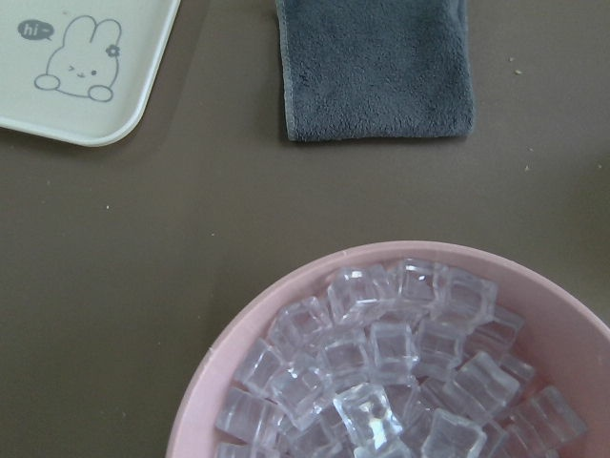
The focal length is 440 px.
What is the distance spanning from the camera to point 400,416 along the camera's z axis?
215mm

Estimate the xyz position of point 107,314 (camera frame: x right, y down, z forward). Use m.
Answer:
(-0.129, 0.056, 0.286)

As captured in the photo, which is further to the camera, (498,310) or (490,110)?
(490,110)

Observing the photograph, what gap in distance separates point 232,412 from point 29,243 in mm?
192

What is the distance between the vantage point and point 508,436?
0.212 metres

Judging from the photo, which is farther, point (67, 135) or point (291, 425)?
point (67, 135)

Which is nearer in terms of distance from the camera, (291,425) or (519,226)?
(291,425)

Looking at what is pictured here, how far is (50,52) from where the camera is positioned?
0.320 m

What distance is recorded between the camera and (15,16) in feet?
1.073

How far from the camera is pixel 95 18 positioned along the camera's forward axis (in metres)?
0.323

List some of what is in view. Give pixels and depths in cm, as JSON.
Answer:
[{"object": "cubes", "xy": [382, 381], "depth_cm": 21.4}]

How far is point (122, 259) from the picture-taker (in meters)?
0.292

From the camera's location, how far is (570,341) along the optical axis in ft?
0.605

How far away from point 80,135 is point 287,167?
0.471ft

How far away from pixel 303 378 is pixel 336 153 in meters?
0.151

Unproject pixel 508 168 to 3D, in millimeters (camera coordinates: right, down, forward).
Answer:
(133, -39, 290)

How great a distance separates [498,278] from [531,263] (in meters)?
0.107

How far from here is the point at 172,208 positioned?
0.297m
